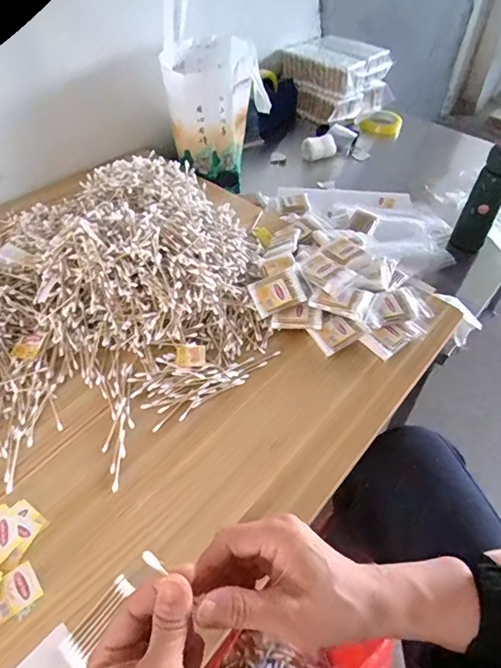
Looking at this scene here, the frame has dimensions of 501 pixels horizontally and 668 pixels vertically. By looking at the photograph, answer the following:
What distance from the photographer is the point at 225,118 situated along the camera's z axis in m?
0.946

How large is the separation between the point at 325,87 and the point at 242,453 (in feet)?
3.547

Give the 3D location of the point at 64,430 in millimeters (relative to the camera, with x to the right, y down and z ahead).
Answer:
(-238, 124, 592)

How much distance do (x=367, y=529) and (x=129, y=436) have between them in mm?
344

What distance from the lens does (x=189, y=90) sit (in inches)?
34.38

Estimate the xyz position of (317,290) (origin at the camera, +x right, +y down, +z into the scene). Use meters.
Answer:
(0.105, -0.068, 0.699)

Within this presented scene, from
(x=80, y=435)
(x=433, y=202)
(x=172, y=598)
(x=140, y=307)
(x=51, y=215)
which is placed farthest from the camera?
(x=433, y=202)

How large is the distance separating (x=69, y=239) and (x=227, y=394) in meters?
0.325

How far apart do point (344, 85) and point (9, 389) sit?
45.05 inches

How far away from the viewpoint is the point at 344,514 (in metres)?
0.632

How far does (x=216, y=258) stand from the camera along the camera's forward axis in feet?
2.307

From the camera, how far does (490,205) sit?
88.2cm

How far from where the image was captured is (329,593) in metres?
0.284

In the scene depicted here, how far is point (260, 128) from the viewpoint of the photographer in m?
1.223

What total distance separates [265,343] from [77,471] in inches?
12.15

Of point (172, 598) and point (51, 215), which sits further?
point (51, 215)

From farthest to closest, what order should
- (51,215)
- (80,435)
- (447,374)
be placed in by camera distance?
1. (447,374)
2. (51,215)
3. (80,435)

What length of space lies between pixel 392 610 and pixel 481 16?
280.3 centimetres

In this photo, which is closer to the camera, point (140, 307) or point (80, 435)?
point (80, 435)

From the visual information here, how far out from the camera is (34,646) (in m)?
0.439

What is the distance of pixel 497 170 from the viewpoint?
84.7 cm

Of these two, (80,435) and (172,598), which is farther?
(80,435)

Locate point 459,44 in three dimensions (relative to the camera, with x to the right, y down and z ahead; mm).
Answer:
(1027, -1422, 2170)
